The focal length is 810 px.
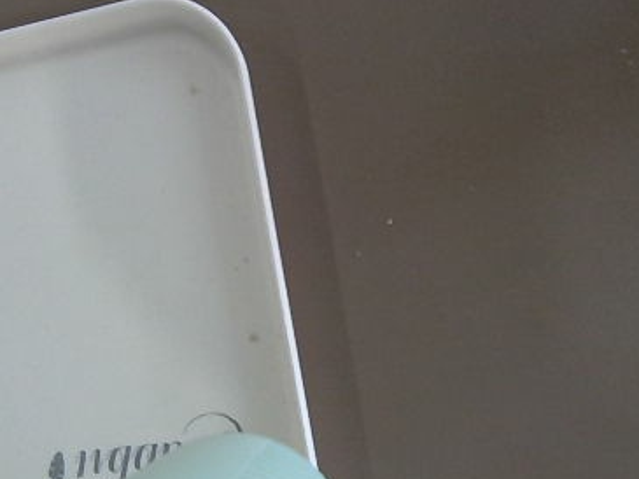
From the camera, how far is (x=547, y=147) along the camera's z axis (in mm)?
279

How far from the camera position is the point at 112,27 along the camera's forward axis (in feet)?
0.995

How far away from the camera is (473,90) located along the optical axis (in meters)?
0.282

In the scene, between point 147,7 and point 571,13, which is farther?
point 147,7

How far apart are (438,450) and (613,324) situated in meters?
0.077

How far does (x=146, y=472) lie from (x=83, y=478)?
0.127m

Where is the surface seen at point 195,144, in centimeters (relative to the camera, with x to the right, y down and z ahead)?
(-4.7, -3.6, 30.4)

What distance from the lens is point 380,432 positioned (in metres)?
0.302

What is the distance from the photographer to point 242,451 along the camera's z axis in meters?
0.234

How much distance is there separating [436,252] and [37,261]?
159mm

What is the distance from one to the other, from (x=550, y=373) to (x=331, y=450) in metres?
0.085

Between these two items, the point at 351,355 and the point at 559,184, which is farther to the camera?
the point at 351,355

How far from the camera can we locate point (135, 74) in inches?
12.04

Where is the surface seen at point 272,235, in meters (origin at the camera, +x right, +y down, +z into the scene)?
(-0.017, -0.002, 0.298)

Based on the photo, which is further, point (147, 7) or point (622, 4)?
point (147, 7)

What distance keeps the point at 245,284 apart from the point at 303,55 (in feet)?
0.288

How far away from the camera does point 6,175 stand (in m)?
0.322

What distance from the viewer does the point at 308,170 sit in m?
0.297

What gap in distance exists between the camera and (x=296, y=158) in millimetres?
298

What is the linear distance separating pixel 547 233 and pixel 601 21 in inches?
2.88

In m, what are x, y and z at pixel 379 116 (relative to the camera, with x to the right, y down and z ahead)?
(0.021, -0.044, 0.290)
